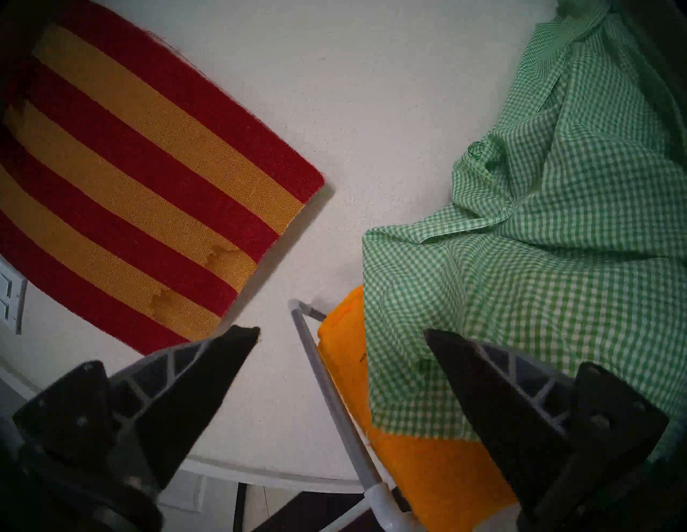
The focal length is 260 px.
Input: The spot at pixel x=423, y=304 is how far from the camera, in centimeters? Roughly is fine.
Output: about 21 cm
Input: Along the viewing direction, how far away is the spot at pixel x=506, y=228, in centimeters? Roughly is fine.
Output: about 23 cm
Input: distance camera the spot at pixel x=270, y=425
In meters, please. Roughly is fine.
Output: about 0.47 m
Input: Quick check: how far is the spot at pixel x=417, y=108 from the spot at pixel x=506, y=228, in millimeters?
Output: about 225 mm
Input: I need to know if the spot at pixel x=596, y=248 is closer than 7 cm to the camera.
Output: no
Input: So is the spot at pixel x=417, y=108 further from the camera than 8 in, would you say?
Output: yes
